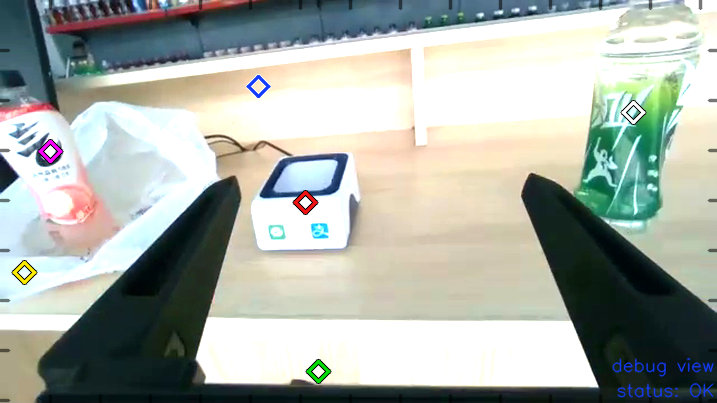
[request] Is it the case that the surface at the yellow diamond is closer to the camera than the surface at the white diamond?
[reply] No
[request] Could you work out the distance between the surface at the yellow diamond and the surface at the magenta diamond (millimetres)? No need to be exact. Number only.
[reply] 130
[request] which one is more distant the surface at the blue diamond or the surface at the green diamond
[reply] surface at the blue diamond
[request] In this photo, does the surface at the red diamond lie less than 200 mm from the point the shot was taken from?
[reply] No
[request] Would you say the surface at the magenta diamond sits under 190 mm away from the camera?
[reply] No
